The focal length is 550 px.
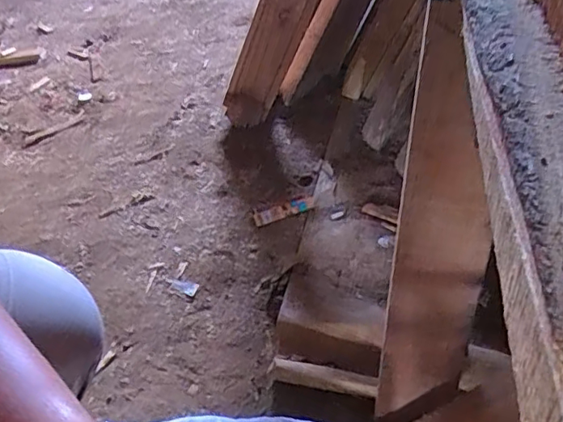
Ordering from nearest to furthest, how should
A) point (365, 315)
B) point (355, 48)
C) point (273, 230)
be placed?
point (365, 315) → point (273, 230) → point (355, 48)

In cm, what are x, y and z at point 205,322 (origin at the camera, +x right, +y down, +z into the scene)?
(-11.8, 17.4, 86.2)

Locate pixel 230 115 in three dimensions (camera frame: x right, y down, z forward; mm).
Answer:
(-122, -227, 1310)

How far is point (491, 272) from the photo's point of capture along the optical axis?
1.683 ft

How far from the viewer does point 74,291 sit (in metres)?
0.463

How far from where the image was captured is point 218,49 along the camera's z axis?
64.32 inches

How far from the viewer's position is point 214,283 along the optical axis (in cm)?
93.4

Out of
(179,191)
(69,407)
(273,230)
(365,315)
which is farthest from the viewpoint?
(179,191)

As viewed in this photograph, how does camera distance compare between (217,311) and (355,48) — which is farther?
(355,48)

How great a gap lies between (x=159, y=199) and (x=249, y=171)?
0.201 m

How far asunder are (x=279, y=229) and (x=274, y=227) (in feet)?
0.037

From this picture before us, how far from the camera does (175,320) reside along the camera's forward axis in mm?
882

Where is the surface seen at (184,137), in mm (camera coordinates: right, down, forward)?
(-227, -174, 1301)

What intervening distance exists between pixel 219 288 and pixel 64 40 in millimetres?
1309

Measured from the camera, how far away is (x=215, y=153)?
122.2 cm

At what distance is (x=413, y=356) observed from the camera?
0.598 meters

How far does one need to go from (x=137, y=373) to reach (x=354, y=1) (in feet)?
3.201

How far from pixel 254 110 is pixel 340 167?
337 millimetres

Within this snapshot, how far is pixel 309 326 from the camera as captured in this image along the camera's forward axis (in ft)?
2.614

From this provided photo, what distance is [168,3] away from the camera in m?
2.056

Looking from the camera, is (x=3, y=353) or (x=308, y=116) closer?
(x=3, y=353)

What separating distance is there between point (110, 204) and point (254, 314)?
0.456 metres

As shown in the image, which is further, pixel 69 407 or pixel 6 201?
pixel 6 201
